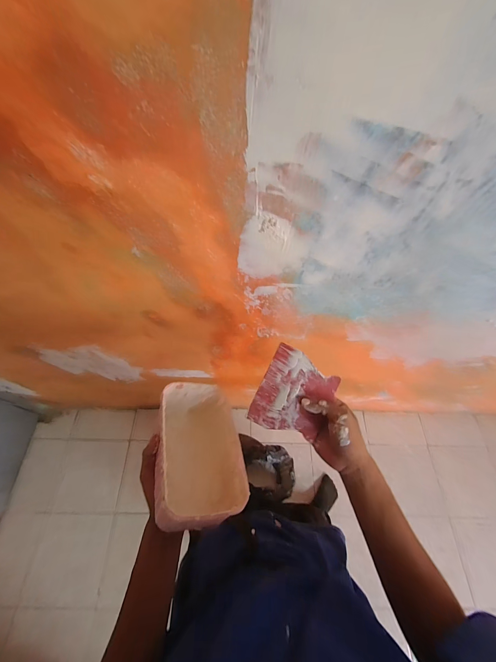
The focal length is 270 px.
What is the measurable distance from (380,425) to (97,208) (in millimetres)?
1515

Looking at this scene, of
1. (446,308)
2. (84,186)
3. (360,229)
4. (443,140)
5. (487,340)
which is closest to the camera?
(443,140)

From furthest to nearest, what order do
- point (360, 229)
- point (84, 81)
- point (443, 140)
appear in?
point (360, 229) > point (443, 140) > point (84, 81)

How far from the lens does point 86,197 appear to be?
35.8 centimetres

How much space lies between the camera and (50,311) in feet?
2.192

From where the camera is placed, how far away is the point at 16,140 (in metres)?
0.299

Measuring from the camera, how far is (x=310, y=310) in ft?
1.929

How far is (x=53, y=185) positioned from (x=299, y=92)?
0.315 m

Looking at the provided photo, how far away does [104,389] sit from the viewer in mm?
1342

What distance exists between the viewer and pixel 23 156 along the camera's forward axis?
0.313 meters

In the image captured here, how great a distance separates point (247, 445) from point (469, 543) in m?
1.166

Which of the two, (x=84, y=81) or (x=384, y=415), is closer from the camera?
(x=84, y=81)

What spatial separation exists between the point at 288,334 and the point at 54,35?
0.584 metres

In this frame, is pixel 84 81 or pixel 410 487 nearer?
pixel 84 81

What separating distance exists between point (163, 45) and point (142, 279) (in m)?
0.338

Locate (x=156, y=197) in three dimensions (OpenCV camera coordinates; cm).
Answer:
(-12.1, -17.6, 35.4)

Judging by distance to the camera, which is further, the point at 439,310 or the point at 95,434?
the point at 95,434

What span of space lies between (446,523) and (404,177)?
1.561 metres

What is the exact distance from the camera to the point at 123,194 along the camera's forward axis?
1.154ft

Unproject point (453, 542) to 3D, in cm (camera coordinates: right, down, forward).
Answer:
(91.4, 93.6, 119.1)

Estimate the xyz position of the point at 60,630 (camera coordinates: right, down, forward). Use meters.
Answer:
(-0.716, 1.141, 1.022)

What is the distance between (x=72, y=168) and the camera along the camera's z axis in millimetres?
324

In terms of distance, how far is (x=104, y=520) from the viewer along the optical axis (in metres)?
1.212
